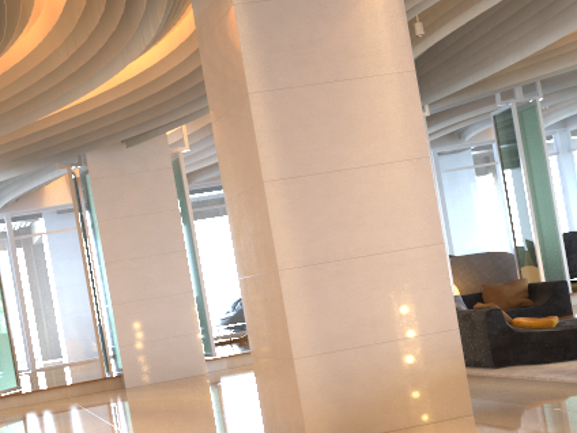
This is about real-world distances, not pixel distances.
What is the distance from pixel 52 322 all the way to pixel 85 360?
105cm

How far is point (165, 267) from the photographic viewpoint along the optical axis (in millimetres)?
17874

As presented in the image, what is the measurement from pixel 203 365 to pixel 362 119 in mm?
9808

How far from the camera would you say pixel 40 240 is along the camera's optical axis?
2499 centimetres

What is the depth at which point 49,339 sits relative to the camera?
24.8 metres

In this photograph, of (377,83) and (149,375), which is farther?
(149,375)

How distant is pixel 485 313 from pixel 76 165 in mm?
8472

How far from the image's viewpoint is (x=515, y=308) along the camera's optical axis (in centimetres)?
1589

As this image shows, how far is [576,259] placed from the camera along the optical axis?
76.8 feet

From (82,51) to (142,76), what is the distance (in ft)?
8.95

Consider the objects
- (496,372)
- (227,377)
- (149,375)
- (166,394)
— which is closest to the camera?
(496,372)

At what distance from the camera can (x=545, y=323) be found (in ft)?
38.0

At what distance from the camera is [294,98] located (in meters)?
8.56

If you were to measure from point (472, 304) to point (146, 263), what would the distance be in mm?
4867

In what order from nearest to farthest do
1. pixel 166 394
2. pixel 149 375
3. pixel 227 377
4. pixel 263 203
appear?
pixel 263 203
pixel 166 394
pixel 227 377
pixel 149 375

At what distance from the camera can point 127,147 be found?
1786 cm

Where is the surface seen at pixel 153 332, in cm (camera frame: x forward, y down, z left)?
(1774, 172, 201)

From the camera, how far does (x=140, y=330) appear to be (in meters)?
17.7

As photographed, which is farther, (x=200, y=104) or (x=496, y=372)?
(x=200, y=104)

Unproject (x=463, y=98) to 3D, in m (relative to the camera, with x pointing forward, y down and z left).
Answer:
(19.33, -1.83, -2.72)

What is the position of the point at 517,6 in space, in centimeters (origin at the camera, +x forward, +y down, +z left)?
(1452, -243, -265)

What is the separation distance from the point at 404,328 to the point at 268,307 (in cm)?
100
